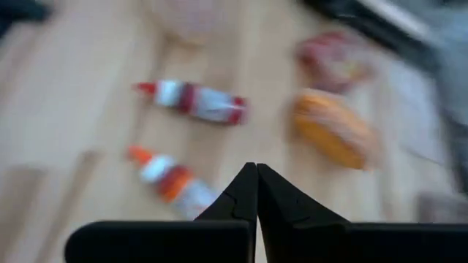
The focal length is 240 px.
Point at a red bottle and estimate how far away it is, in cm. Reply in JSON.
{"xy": [200, 101], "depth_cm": 25.5}
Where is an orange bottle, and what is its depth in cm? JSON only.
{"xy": [180, 189], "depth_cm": 23.0}
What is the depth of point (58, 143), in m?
0.215
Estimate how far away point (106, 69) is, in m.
0.255
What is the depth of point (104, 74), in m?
0.253
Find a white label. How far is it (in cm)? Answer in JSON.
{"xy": [197, 197], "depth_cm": 23.4}
